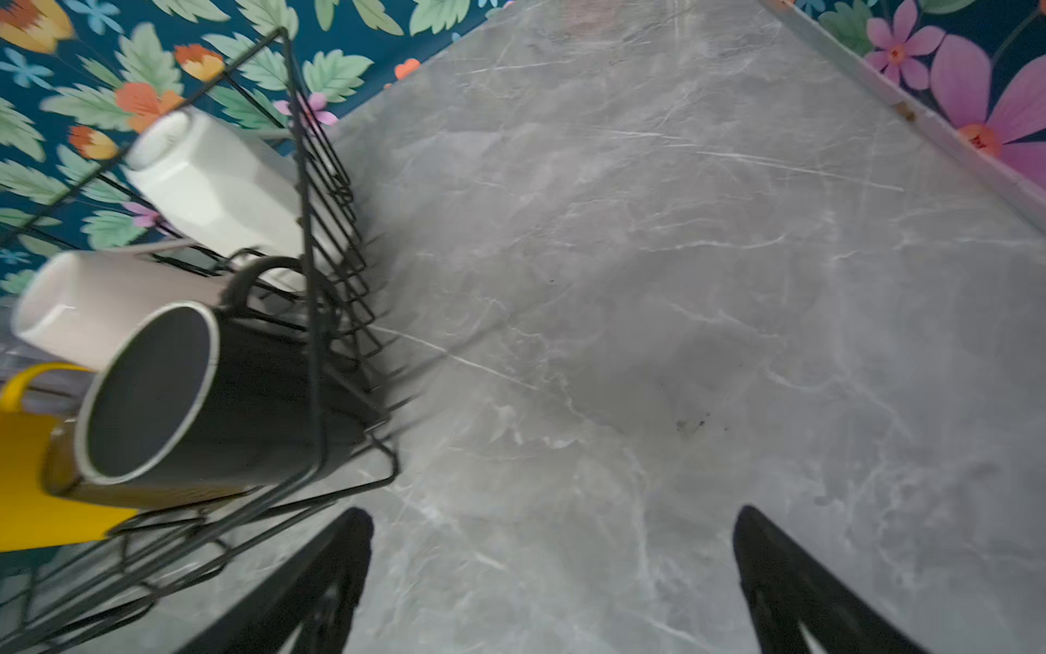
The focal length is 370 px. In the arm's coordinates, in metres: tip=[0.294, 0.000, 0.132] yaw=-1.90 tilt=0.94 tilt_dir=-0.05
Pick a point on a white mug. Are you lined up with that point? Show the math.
White mug: pixel (114, 296)
Spot straight below the gripper: (623, 507)
Error right in the picture ≈ -0.279 m
Error up in the picture ≈ 0.111 m
Picture right, in the arm's axes = (cos(yaw), sin(yaw)) = (cos(-1.90), sin(-1.90)) = (-0.323, -0.946)
Picture up, in the arm's axes = (-sin(yaw), cos(yaw)) = (0.946, -0.323)
Move = error right × picture right + error up × picture up = -0.279 × (-0.323, -0.946) + 0.111 × (0.946, -0.323) = (0.195, 0.228) m
New position = tip + move = (0.294, 0.000) + (0.195, 0.228) = (0.489, 0.228) m
Length of the move = √(0.195² + 0.228²) = 0.300 m
Lined up (within 0.02 m)? 0.300 ≥ 0.02, so no
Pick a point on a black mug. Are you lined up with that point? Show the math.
Black mug: pixel (194, 412)
Spot straight below the gripper: (623, 507)
Error right in the picture ≈ -0.153 m
Error up in the picture ≈ 0.036 m
Picture right, in the arm's axes = (cos(yaw), sin(yaw)) = (cos(-1.90), sin(-1.90)) = (-0.323, -0.946)
Picture up, in the arm's axes = (-sin(yaw), cos(yaw)) = (0.946, -0.323)
Move = error right × picture right + error up × picture up = -0.153 × (-0.323, -0.946) + 0.036 × (0.946, -0.323) = (0.083, 0.133) m
New position = tip + move = (0.294, 0.000) + (0.083, 0.133) = (0.377, 0.133) m
Length of the move = √(0.083² + 0.133²) = 0.157 m
Lined up (within 0.02 m)? 0.157 ≥ 0.02, so no
